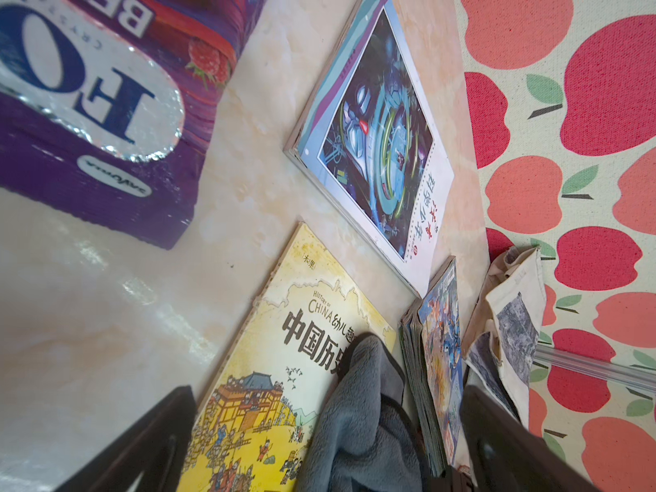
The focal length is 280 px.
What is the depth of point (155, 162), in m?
0.106
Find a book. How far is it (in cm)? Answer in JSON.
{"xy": [363, 144], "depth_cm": 23.8}
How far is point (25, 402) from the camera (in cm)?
9.9
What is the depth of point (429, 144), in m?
0.341
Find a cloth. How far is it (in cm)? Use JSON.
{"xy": [363, 453], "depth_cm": 20.9}
